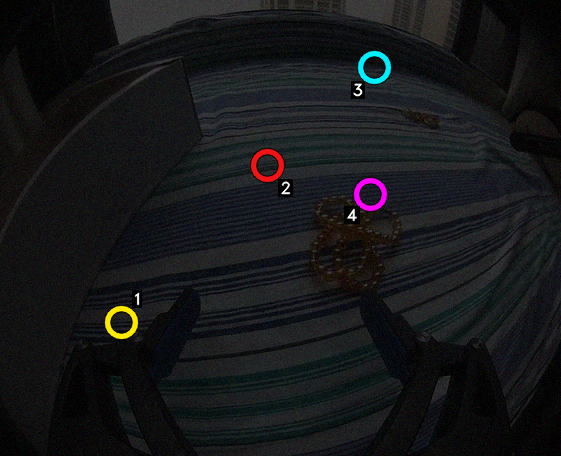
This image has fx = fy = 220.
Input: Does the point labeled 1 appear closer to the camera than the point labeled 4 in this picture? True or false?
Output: true
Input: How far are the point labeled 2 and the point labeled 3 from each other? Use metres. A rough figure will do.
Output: 0.48
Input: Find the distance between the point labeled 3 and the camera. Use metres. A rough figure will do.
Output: 0.39
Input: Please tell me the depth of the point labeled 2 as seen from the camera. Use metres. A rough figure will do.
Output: 0.19
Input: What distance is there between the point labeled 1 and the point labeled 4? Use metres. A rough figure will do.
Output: 0.23
